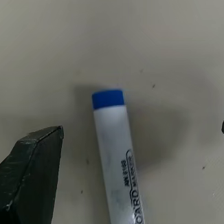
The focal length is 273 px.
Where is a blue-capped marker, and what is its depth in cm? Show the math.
Location: (118, 171)
Edges: (103, 179), (135, 174)
Span in the image = sqrt((135 - 103)^2 + (179 - 174)^2) = 32 px
Actual span ≈ 1.3 cm
Distance from the camera = focal length * actual span / span in the image = 273 * 1.3 / 32 = 11.1 cm
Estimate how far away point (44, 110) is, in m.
0.118
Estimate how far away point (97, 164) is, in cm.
11.6
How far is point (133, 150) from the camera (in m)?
0.116
